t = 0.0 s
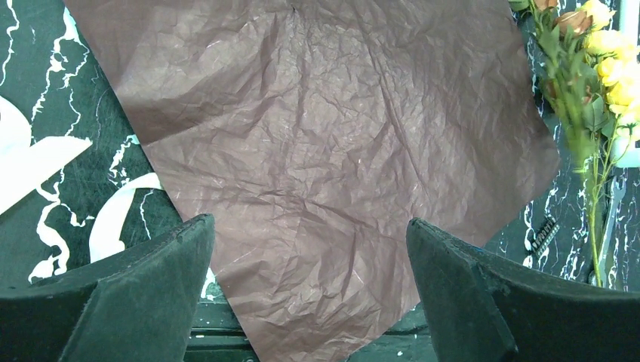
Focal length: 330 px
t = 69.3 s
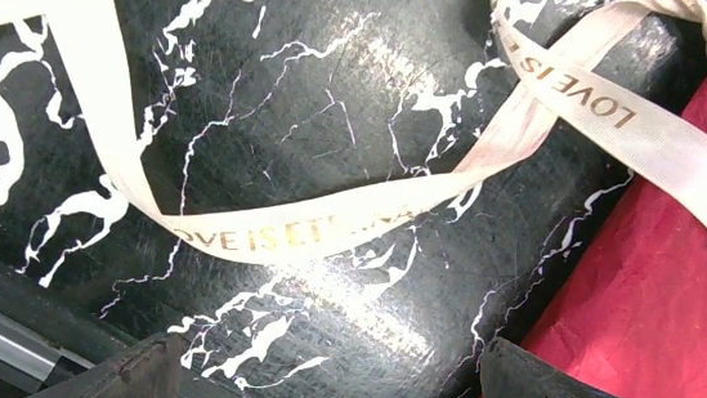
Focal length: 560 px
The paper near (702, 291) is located 17.4 cm from the end effector's fingertips.
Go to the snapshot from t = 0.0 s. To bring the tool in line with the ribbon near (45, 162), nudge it left.
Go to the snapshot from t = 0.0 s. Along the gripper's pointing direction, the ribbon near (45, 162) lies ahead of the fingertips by 9.5 cm.
